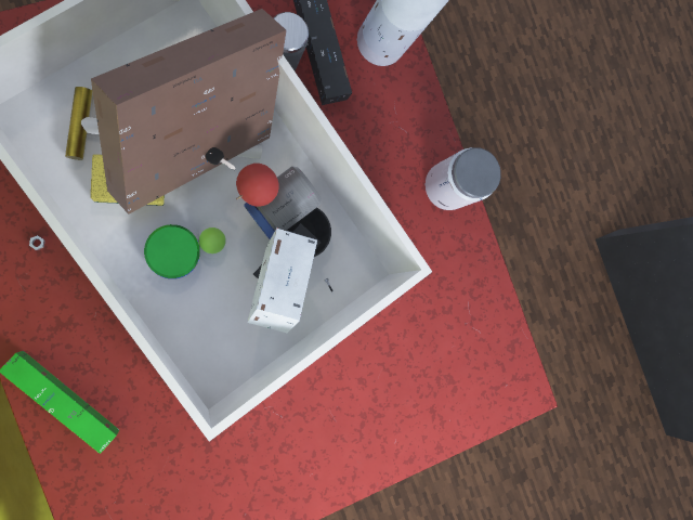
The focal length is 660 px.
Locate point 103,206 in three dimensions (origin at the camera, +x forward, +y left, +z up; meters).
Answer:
(1.052, 0.385, 0.085)

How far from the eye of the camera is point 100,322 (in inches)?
41.06

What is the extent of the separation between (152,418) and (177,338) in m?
0.131

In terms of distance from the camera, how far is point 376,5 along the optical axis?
1048mm

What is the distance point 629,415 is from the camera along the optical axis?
198.5 cm

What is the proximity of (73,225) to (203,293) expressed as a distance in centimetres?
22.6

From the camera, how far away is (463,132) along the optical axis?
6.303ft

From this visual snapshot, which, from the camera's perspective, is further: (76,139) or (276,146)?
(276,146)

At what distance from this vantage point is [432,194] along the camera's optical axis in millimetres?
1151

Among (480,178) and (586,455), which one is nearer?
(480,178)

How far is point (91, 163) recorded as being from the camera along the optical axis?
1.052 m

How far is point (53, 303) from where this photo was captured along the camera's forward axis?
1.029m

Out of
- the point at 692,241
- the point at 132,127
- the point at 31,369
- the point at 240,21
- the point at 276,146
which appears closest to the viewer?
the point at 132,127

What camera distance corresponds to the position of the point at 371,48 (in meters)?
1.124

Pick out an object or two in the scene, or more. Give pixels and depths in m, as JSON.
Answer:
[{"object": "can", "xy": [171, 251], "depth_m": 1.037}, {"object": "jar", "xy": [462, 179], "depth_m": 1.053}, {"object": "box", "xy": [60, 401], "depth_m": 0.980}]

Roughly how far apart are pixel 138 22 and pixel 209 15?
11.6 centimetres

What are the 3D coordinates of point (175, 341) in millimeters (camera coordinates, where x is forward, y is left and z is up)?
(1064, 273, -131)

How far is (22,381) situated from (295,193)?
0.486m
